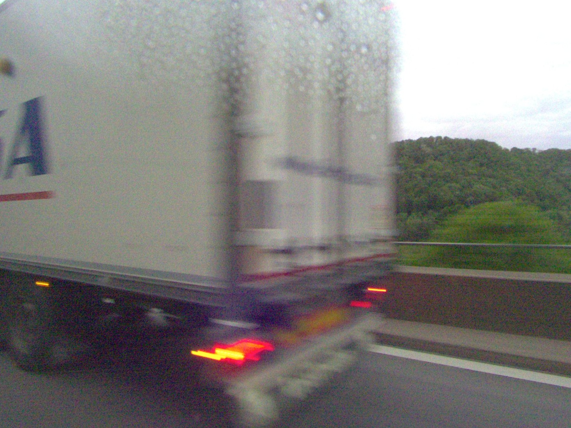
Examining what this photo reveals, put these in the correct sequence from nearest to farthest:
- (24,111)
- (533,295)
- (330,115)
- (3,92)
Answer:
(330,115) → (24,111) → (3,92) → (533,295)

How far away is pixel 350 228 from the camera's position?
2.16 m

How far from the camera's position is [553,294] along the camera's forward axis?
456 cm

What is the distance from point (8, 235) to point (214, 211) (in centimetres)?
316

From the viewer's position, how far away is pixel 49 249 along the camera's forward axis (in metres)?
3.73

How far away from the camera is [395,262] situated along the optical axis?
288 centimetres

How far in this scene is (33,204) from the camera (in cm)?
394

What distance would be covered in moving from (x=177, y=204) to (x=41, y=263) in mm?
2050

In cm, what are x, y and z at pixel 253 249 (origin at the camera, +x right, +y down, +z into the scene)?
(-18, 20, 226)

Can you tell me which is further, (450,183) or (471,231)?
(471,231)

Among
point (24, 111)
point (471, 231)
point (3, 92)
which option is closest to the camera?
point (24, 111)

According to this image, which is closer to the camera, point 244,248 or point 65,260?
point 244,248

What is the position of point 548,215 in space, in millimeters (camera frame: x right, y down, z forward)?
(12430, 59, 17808)

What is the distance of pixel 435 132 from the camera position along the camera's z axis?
3.94m

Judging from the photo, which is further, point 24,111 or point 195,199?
point 24,111

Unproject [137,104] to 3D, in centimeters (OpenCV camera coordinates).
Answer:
(-111, -79, 294)

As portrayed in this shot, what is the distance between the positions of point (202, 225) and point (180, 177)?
38 centimetres

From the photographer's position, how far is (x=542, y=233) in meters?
16.5

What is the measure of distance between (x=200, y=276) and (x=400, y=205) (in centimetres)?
157

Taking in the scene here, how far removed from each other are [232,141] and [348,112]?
0.73 metres

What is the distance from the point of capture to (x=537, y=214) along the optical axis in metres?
18.2

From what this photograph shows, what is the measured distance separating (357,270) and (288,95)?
3.45ft

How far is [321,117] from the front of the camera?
6.55 ft
